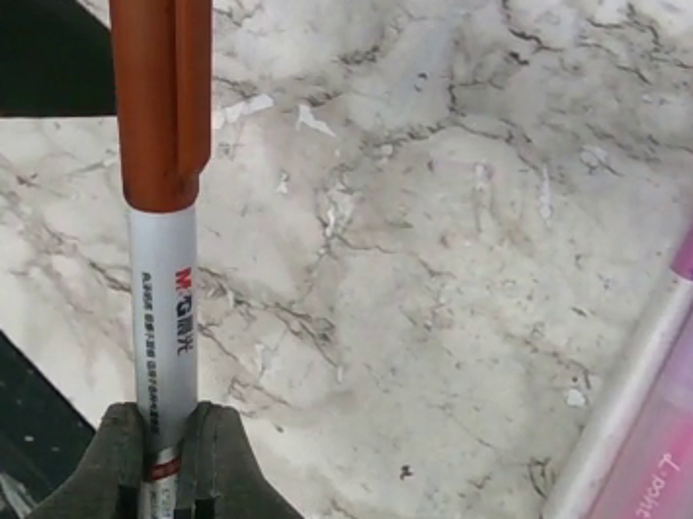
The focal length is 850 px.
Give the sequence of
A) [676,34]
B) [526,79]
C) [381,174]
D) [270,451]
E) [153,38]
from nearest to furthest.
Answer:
1. [153,38]
2. [676,34]
3. [526,79]
4. [381,174]
5. [270,451]

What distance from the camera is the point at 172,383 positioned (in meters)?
0.13

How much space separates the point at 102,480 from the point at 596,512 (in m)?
0.20

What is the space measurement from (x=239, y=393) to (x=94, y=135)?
129mm

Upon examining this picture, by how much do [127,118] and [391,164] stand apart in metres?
0.19

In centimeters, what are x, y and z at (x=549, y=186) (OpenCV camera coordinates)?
(6.1, -2.2, 27.4)

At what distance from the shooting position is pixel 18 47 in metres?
0.16

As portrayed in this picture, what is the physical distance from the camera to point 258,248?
1.070ft

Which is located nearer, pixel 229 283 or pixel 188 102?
pixel 188 102

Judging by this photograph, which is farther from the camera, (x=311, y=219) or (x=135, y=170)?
(x=311, y=219)

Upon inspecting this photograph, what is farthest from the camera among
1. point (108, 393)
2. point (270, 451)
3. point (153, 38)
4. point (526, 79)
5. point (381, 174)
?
point (108, 393)

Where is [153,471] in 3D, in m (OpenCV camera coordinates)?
(-0.024, 0.027, 0.103)

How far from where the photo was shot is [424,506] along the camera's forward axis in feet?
0.99

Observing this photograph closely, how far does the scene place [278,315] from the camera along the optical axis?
1.063 ft

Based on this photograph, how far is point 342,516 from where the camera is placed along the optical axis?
0.32 meters

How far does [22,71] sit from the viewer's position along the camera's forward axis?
166mm

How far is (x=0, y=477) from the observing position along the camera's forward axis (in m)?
0.41

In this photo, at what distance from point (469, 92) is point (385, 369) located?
0.10 m

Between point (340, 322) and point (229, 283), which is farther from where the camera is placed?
point (229, 283)

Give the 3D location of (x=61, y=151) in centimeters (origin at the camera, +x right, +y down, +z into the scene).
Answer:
(-12.9, -4.9, 37.2)

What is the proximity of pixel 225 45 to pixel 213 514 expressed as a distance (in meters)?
0.26

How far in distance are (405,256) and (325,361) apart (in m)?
0.05

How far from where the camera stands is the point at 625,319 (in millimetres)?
266
